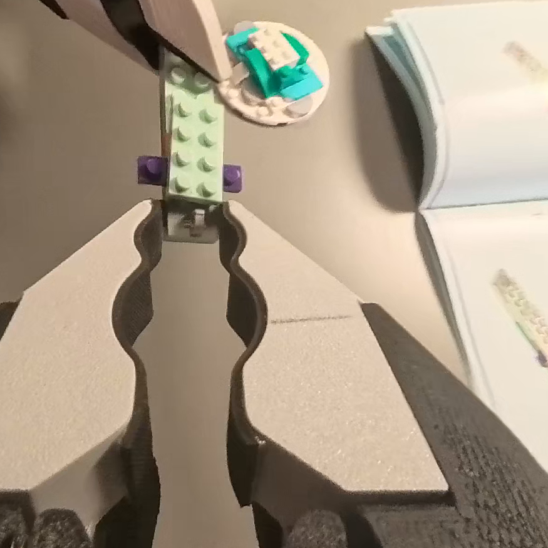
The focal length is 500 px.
### What's the camera's distance to point (67, 113)? Answer in centimeters.
Approx. 22.9 centimetres.

### need distance point (46, 209) to point (240, 19)
Answer in centimeters.
Approx. 15.5 centimetres.

### What depth does the camera see point (46, 209) at? Answer in centimeters.
Approx. 21.2 centimetres.

### How far back from the lens is point (240, 19)? Answer in centimeters.
Approx. 27.7 centimetres.

### which is deeper point (268, 523) or point (414, 59)
Point (414, 59).

### Range to point (149, 344)? Answer in centimeters.
Approx. 21.0 centimetres.

### What's the as-the-crow-flies distance from point (22, 72) to point (414, 59)? Answer in centimeters.
Approx. 19.6 centimetres.

### Distance of point (22, 72) from the lens? Answer in centimeters.
Approx. 22.7 centimetres.

